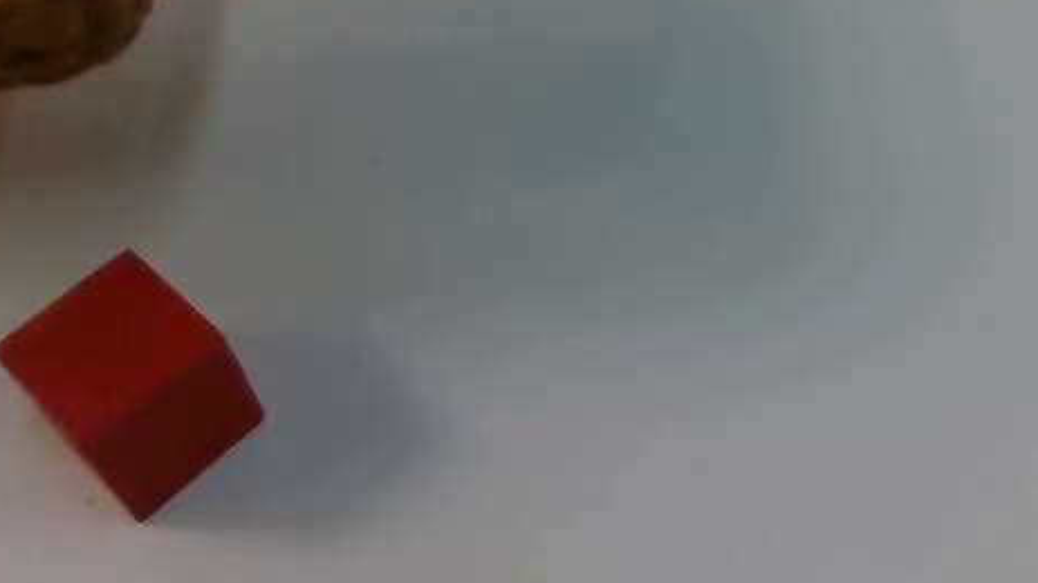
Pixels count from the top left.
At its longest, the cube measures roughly 2.7 inches.
